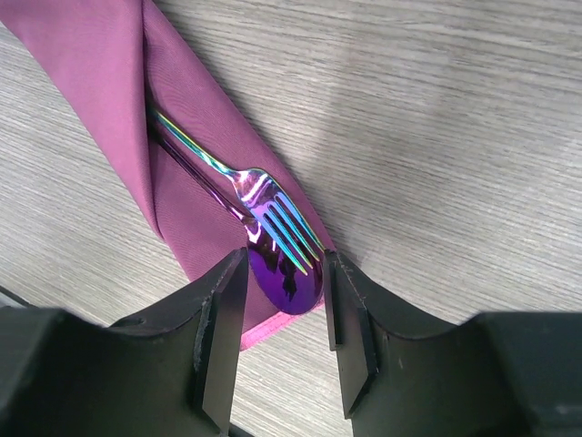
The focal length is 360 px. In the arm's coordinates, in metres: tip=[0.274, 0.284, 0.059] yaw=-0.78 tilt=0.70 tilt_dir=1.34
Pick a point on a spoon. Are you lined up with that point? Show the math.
Spoon: at (292, 290)
Where the gripper would land, going straight down: (309, 240)
Gap right in the picture ≈ -0.006 m
Gap up in the picture ≈ -0.025 m
Picture right, in the arm's axes = (cos(yaw), sin(yaw)) = (cos(-0.78), sin(-0.78)) = (0.711, -0.703)
Picture up, in the arm's axes = (-sin(yaw), cos(yaw)) = (0.703, 0.711)
Move = gap right * picture right + gap up * picture up = -0.006 * (0.711, -0.703) + (-0.025) * (0.703, 0.711) = (-0.022, -0.014) m
Goal = tip + move = (0.274, 0.284) + (-0.022, -0.014) = (0.252, 0.270) m
Length of the move = sqrt((-0.022)^2 + (-0.014)^2) = 0.026 m
Lined up (within 0.02 m)? 0.026 >= 0.02, so no
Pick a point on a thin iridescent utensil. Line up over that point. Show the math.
Thin iridescent utensil: at (259, 191)
Where the gripper would land, going straight down: (309, 240)
Gap right in the picture ≈ -0.027 m
Gap up in the picture ≈ 0.021 m
Picture right, in the arm's axes = (cos(yaw), sin(yaw)) = (cos(-0.78), sin(-0.78)) = (0.711, -0.703)
Picture up, in the arm's axes = (-sin(yaw), cos(yaw)) = (0.703, 0.711)
Move = gap right * picture right + gap up * picture up = -0.027 * (0.711, -0.703) + 0.021 * (0.703, 0.711) = (-0.004, 0.034) m
Goal = tip + move = (0.274, 0.284) + (-0.004, 0.034) = (0.270, 0.318) m
Length of the move = sqrt((-0.004)^2 + 0.034^2) = 0.034 m
Lined up already (within 0.02 m)? 0.034 >= 0.02, so no
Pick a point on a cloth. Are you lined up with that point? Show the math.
Cloth: at (107, 52)
Where the gripper would land, going straight down: (309, 240)
Gap right in the picture ≈ -0.101 m
Gap up in the picture ≈ 0.088 m
Picture right, in the arm's axes = (cos(yaw), sin(yaw)) = (cos(-0.78), sin(-0.78)) = (0.711, -0.703)
Picture up, in the arm's axes = (-sin(yaw), cos(yaw)) = (0.703, 0.711)
Move = gap right * picture right + gap up * picture up = -0.101 * (0.711, -0.703) + 0.088 * (0.703, 0.711) = (-0.010, 0.134) m
Goal = tip + move = (0.274, 0.284) + (-0.010, 0.134) = (0.264, 0.418) m
Length of the move = sqrt((-0.010)^2 + 0.134^2) = 0.134 m
Lined up (within 0.02 m)? 0.134 >= 0.02, so no
